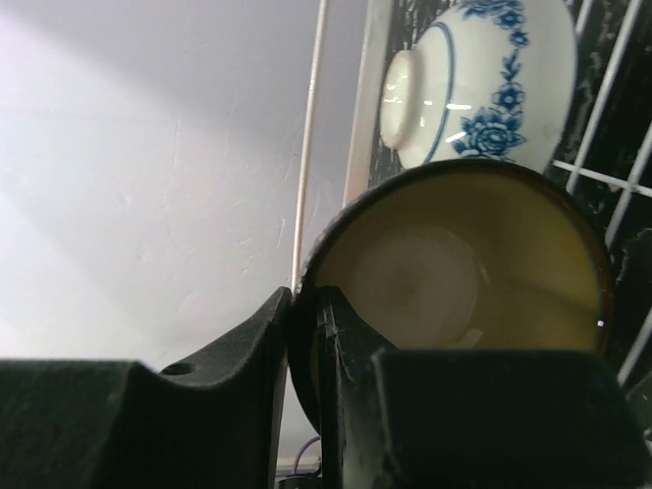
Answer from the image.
<question>How far does the spot at 213,112 lie from the point of view of this shot?</question>
<answer>25.6 inches</answer>
<question>How far does the spot at 581,145 lie from the point of view of this shot?</question>
<answer>8.3 inches</answer>
<question>How far does the spot at 264,358 lie from the point of view of this shot?</question>
<answer>3.7 inches</answer>
<question>How far does the spot at 165,114 lie from the point of view of this shot?</question>
<answer>25.4 inches</answer>
